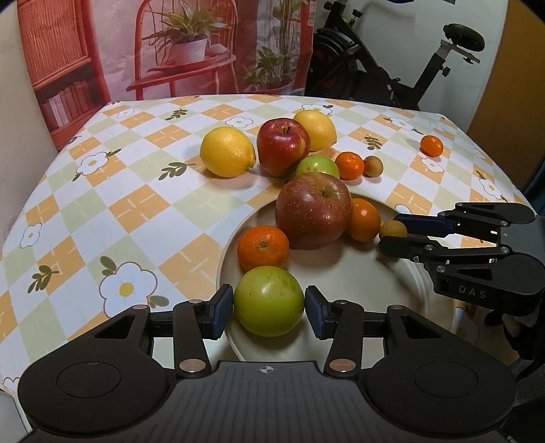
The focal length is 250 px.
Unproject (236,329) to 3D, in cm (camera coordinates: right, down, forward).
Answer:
(-2.1, 6.6, 16.0)

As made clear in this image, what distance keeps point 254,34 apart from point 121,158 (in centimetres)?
88.6

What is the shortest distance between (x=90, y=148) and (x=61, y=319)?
29.2cm

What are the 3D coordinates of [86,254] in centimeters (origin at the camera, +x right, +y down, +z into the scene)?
(-18.2, 2.4, 20.9)

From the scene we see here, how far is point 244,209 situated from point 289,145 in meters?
0.08

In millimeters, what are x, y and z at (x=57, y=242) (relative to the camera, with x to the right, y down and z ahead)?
(-235, 14, 214)

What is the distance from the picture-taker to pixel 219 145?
9.93 inches

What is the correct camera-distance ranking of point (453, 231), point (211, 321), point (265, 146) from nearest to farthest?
point (211, 321) → point (453, 231) → point (265, 146)

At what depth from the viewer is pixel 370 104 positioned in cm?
48.7

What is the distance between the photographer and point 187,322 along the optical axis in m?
0.09

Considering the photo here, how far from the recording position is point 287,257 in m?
0.19

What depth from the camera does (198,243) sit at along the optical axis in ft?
0.75

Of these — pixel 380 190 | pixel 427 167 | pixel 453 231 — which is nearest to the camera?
pixel 453 231

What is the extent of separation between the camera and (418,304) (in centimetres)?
18.7

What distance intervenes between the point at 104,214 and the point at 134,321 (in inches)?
8.60

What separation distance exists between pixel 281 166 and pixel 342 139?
6.33 inches

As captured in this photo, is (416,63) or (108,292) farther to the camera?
(416,63)

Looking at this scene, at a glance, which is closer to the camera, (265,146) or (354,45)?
(265,146)

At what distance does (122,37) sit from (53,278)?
0.71 m

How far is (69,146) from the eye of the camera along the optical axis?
342 millimetres

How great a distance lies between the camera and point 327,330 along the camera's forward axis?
10.3cm

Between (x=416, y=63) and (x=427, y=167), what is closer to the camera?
(x=427, y=167)

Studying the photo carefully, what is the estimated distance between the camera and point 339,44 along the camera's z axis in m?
1.03
